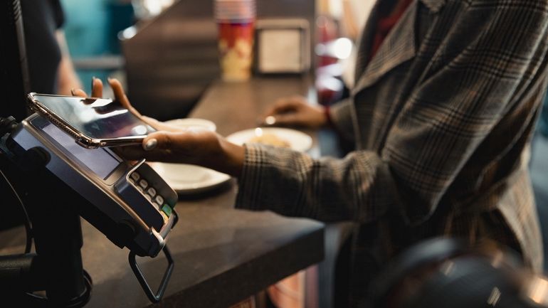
What length does the card payment terminal @ (106, 186) have (millimeters)? Digits only.
Answer: 189
What does the card payment terminal @ (106, 186) measure across (millimeters)? Digits only.
Answer: 72
Camera-wise, the napkin dispenser @ (282, 46) or the card payment terminal @ (106, 186), which is closer?
Answer: card payment terminal
